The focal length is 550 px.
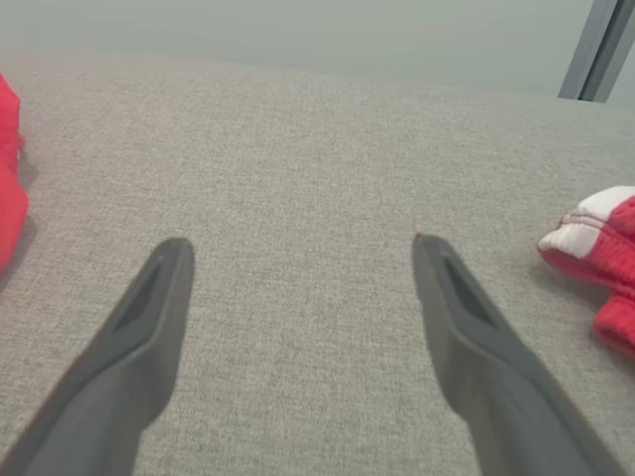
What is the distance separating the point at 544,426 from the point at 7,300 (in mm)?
207

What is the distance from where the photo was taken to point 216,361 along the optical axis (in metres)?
0.20

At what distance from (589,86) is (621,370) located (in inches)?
24.47

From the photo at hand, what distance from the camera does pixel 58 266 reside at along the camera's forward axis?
0.23 metres

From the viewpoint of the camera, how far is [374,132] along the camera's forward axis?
0.34m

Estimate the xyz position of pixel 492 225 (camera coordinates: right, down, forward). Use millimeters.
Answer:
(85, -6, 268)

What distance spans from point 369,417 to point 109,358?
129 mm

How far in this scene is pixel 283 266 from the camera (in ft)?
0.78

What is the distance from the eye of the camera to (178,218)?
0.836ft

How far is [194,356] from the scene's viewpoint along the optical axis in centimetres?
20.0

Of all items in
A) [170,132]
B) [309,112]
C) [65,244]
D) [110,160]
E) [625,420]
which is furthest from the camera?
[309,112]

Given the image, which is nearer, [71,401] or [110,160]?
[71,401]

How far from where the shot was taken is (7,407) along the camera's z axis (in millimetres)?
181

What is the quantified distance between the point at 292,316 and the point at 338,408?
4.2 cm

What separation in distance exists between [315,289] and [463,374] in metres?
0.15

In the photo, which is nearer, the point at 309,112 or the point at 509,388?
the point at 509,388

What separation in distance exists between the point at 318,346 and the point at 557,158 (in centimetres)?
20.8

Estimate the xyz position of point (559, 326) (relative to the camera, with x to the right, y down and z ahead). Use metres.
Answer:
(0.098, 0.036, 0.223)

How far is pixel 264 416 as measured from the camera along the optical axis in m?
0.18

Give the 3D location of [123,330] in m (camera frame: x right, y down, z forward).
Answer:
(-0.029, 0.014, 0.081)

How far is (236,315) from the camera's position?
0.704 ft

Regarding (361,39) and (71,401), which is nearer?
(71,401)

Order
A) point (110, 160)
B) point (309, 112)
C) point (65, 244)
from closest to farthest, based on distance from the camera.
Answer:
1. point (65, 244)
2. point (110, 160)
3. point (309, 112)
